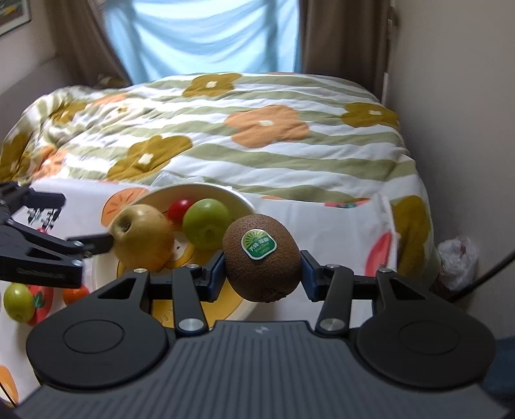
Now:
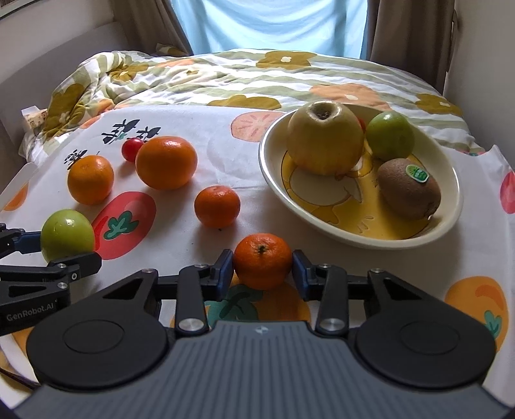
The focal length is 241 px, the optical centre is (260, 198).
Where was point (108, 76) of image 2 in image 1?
[50, 119]
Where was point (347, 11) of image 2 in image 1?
[278, 22]
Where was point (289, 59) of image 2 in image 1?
[214, 83]
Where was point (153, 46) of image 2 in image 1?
[94, 78]
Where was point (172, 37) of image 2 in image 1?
[111, 67]
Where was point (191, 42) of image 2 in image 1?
[130, 70]
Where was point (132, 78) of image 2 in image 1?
[71, 119]
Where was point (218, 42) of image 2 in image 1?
[155, 68]
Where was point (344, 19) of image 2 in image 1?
[276, 31]
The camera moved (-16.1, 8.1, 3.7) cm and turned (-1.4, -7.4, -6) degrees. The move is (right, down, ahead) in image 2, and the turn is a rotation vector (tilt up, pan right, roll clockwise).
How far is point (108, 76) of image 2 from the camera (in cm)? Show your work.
Same point in image 1: (50, 119)
Lens distortion: too large to triangulate
Estimated depth ≈ 92.3 cm
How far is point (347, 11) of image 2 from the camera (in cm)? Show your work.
Same point in image 1: (278, 22)
Lens distortion: too large to triangulate
Estimated depth ≈ 104.1 cm
